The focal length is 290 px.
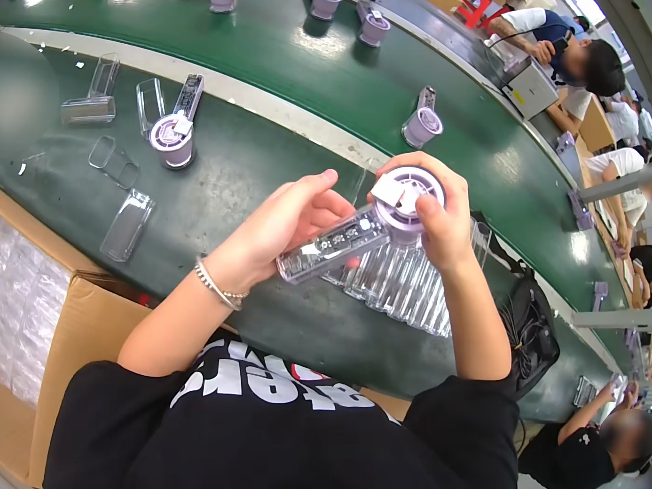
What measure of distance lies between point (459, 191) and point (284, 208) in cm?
14.1

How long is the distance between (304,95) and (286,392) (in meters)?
0.440

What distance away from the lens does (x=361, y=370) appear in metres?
0.409

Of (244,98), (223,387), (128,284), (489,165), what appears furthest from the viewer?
(489,165)

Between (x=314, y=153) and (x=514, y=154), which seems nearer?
(x=314, y=153)

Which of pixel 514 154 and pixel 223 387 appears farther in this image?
pixel 514 154

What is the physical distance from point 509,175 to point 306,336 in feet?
1.924

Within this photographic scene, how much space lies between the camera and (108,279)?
0.321m

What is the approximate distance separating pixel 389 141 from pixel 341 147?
0.099m

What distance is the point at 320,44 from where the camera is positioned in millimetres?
474

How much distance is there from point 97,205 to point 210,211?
7.15 inches

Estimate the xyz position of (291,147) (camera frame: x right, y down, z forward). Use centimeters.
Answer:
(-4.9, -14.3, 40.9)

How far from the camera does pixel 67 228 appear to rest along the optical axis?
0.292 m

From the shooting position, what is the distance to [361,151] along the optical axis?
44.9cm

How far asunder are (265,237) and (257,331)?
205mm

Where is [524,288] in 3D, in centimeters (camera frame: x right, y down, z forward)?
(43.7, 9.4, 51.6)

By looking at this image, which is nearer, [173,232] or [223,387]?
[223,387]

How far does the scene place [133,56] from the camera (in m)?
0.363

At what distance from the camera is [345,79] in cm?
47.7

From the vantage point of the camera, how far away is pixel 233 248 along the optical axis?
0.734 ft

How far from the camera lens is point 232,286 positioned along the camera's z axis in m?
0.234

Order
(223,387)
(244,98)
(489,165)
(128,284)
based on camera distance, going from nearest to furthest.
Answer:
1. (223,387)
2. (128,284)
3. (244,98)
4. (489,165)

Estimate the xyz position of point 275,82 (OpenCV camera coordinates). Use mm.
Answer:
(-80, -278, 432)
